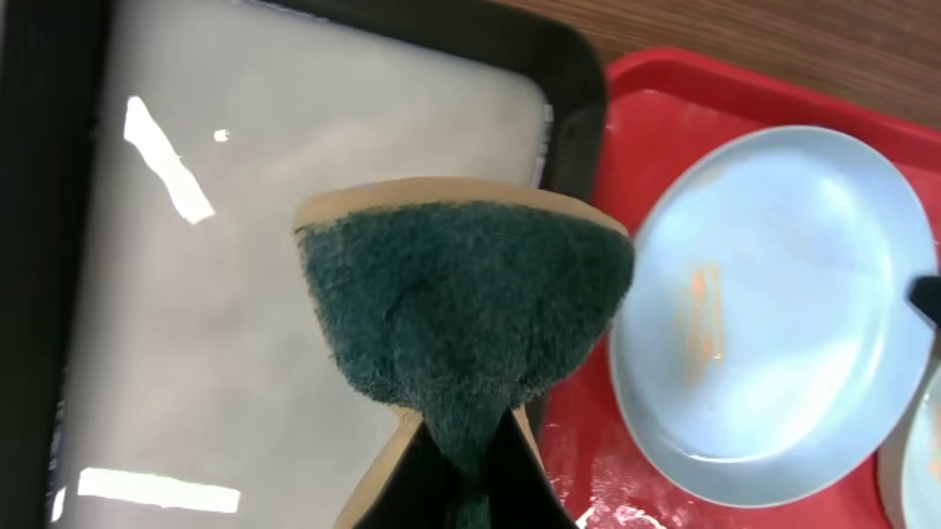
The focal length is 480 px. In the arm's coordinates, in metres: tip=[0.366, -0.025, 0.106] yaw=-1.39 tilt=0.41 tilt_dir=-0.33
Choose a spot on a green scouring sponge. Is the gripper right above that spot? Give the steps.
Green scouring sponge: at (468, 271)
Spot straight below the gripper: (413, 316)
Error right in the image ≈ -0.004 m
Error up in the image ≈ 0.035 m
Image right, in the arm's axes = (cos(yaw), sin(yaw)) = (cos(-1.39), sin(-1.39)) = (0.180, -0.984)
Image up, in the arm's axes = (-sin(yaw), cos(yaw)) = (0.984, 0.180)
Move = error right × image right + error up × image up = -0.004 × (0.180, -0.984) + 0.035 × (0.984, 0.180) = (0.034, 0.010) m
New position = tip + move = (0.366, -0.025) + (0.034, 0.010) = (0.400, -0.015) m
Distance to move = √(0.034² + 0.010²) = 0.035 m
Lined up (within 0.02 m)? 0.035 ≥ 0.02, so no
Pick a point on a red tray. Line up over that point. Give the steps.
Red tray: at (691, 102)
Spot straight below the gripper: (413, 316)
Error right in the image ≈ 0.131 m
Error up in the image ≈ 0.098 m
Image right, in the arm's axes = (cos(yaw), sin(yaw)) = (cos(-1.39), sin(-1.39)) = (0.180, -0.984)
Image up, in the arm's axes = (-sin(yaw), cos(yaw)) = (0.984, 0.180)
Move = error right × image right + error up × image up = 0.131 × (0.180, -0.984) + 0.098 × (0.984, 0.180) = (0.120, -0.111) m
New position = tip + move = (0.366, -0.025) + (0.120, -0.111) = (0.486, -0.136) m
Distance to move = √(0.120² + (-0.111)²) = 0.163 m
Already lined up (within 0.02 m)? 0.163 ≥ 0.02, so no
